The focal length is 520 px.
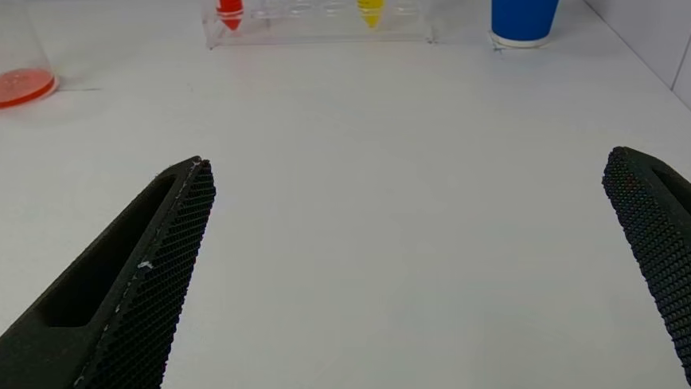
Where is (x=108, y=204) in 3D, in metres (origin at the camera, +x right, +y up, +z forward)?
(-0.160, -0.007, 0.357)

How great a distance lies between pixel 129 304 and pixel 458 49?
0.49 meters

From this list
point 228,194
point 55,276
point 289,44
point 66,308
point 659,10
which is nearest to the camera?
point 66,308

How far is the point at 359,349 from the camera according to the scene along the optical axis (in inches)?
10.06

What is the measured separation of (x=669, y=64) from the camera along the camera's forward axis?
0.44 m

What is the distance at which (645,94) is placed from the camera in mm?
436

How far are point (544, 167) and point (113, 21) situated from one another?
0.54 metres

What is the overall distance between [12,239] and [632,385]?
36.0 cm

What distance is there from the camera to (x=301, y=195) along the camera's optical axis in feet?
1.15

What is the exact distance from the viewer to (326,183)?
36.1cm

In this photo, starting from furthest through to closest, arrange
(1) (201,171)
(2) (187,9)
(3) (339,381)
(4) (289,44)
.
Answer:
1. (2) (187,9)
2. (4) (289,44)
3. (3) (339,381)
4. (1) (201,171)

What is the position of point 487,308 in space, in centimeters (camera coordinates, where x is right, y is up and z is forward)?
(7.5, -6.0, 27.0)

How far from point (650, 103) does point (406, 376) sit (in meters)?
0.33

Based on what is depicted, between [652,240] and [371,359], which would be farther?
[371,359]

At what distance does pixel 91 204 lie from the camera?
0.36 meters

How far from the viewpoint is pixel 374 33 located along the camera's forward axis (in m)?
0.55

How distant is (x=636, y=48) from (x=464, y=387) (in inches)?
16.50

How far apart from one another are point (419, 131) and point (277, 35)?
23.8 centimetres

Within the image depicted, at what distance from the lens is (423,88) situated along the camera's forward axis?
463mm

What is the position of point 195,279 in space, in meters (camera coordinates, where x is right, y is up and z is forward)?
(-0.085, -0.048, 0.299)

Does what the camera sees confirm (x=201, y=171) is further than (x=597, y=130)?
No

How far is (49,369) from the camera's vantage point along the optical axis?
72 millimetres

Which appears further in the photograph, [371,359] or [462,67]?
[462,67]
